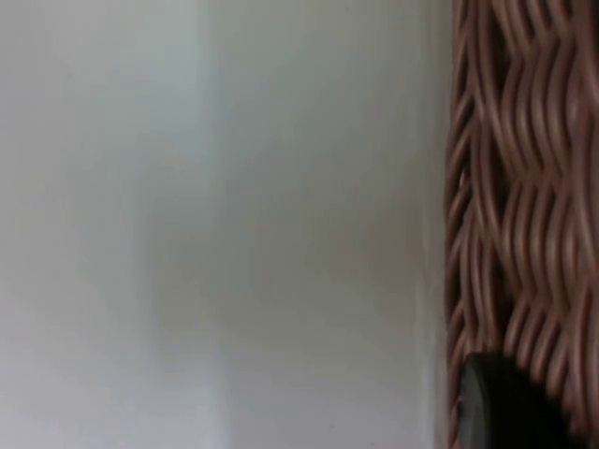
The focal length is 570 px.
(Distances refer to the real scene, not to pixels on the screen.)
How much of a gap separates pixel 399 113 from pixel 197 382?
0.282 ft

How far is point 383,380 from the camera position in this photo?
15.8cm

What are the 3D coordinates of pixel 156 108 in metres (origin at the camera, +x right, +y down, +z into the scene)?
(-0.034, -0.029, 0.133)

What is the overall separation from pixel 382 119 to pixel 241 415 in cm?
8.5

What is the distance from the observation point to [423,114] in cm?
15.3

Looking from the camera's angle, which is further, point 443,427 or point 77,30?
point 443,427

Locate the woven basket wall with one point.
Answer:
[524,187]

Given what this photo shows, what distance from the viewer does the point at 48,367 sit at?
5.10 inches

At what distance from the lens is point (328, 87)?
14.6cm

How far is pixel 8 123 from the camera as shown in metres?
0.123

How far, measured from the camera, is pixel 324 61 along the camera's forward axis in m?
0.146

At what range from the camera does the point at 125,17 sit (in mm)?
129

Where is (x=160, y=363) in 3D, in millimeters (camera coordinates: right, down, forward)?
(-34, 31, 138)

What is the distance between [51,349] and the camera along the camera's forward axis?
13.0 centimetres

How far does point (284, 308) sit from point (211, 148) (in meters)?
0.044

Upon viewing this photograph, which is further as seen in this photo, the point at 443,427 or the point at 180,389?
the point at 443,427

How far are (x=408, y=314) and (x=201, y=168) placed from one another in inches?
2.70

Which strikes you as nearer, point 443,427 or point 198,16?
point 198,16
